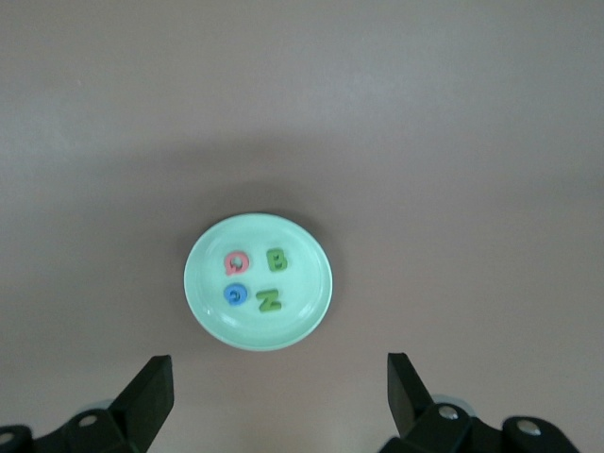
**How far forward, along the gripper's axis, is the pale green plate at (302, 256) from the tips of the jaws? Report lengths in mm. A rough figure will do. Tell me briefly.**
About 334 mm, forward only.

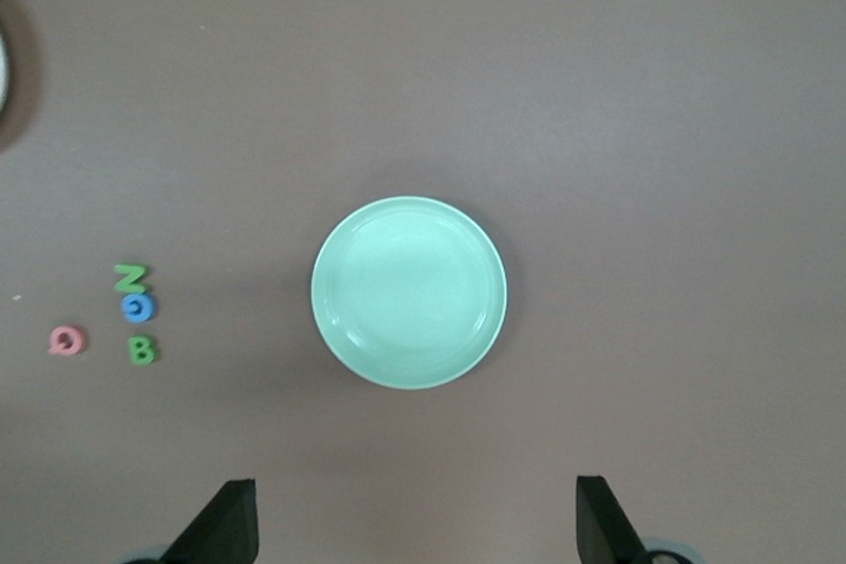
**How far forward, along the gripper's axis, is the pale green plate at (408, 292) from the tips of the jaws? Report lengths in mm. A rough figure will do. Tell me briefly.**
About 410 mm, forward only.

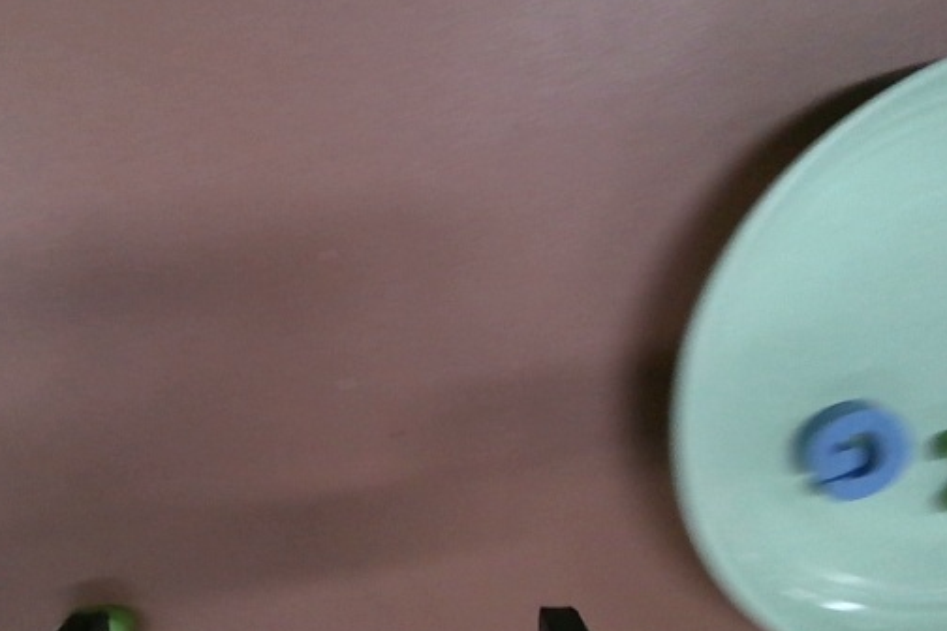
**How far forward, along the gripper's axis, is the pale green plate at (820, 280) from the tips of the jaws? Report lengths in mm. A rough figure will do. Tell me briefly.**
About 64 mm, forward only.

